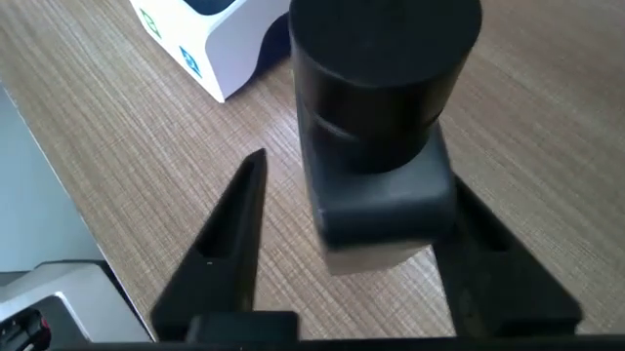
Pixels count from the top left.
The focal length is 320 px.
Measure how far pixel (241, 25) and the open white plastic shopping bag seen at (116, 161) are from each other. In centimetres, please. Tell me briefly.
I don't see an open white plastic shopping bag.

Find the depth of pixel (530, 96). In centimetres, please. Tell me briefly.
Somewhere near 20 centimetres.

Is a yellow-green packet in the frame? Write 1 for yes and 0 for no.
0

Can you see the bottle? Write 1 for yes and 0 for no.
1

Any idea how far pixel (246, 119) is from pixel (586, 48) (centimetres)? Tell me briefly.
My estimate is 23 centimetres.

